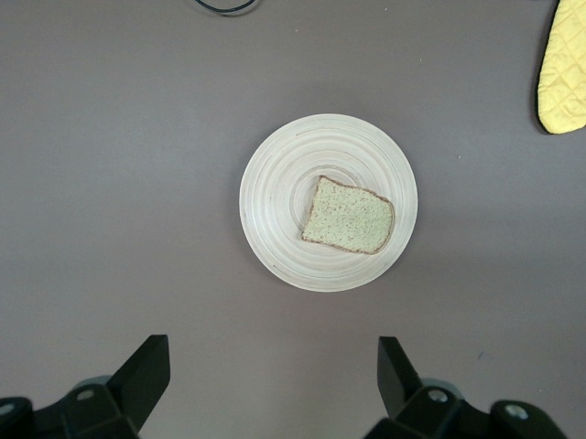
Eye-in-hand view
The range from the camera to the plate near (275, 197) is 0.623 m.
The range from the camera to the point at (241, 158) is 0.635 m.
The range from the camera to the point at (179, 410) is 0.692 m.
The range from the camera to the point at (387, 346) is 0.144 m.
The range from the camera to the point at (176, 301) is 0.664 m.
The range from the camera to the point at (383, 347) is 0.153 m.
